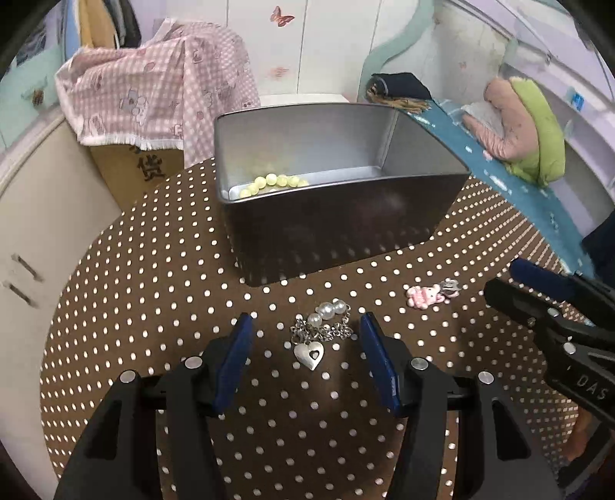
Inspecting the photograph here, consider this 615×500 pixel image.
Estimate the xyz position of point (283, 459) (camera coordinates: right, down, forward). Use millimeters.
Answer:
(-13, 100, 87)

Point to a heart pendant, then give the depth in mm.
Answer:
[303, 354], 119 mm

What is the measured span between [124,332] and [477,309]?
24.1 centimetres

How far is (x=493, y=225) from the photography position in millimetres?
189

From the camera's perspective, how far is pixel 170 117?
0.465m

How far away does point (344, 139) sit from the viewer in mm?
177

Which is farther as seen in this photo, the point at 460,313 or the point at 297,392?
the point at 460,313

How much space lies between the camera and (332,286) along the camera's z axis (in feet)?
0.471

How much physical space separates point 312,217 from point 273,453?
0.118m

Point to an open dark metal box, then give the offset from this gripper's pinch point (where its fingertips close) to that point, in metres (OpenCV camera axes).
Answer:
[338,215], offset (0.014, -0.054, -0.022)

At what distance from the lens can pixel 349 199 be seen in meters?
0.102

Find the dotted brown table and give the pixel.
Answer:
[154,269]

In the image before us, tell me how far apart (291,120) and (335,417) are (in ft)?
0.615

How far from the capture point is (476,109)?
0.939 metres

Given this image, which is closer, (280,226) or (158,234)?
(280,226)

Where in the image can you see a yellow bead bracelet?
(273,183)

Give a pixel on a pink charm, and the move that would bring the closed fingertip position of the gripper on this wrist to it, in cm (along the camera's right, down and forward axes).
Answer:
(429,296), offset (7.6, -1.1, 0.4)

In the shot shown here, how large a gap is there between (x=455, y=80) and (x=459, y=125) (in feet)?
1.450

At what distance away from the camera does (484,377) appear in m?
0.058

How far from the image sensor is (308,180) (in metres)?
0.194

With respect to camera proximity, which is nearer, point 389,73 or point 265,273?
point 265,273

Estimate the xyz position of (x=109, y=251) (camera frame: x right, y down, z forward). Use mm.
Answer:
(-163, -6, 144)
